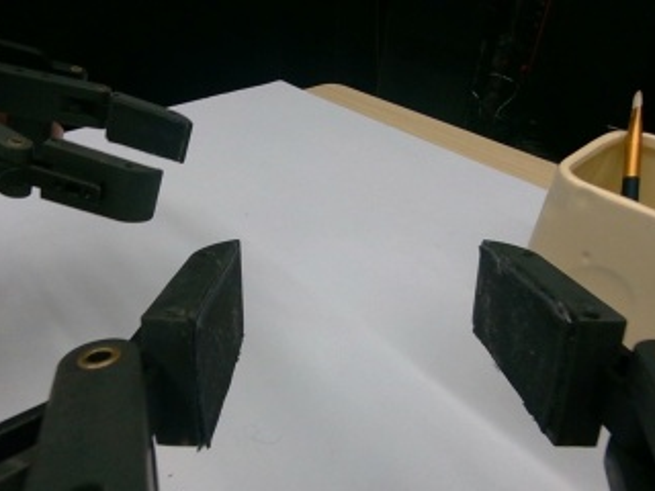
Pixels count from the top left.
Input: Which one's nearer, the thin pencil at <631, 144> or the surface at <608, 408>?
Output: The surface at <608, 408>
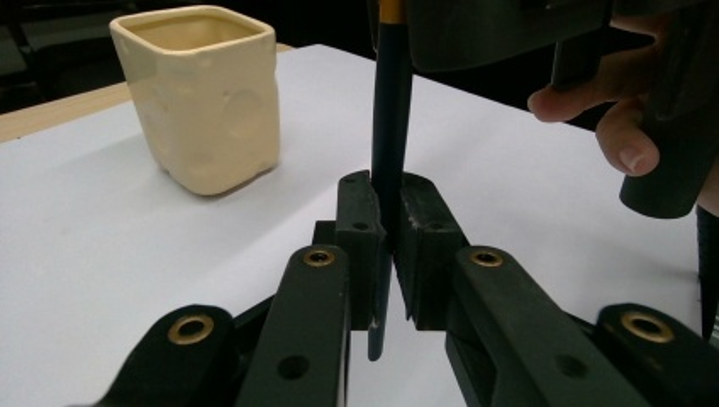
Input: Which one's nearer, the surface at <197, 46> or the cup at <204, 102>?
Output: The cup at <204, 102>
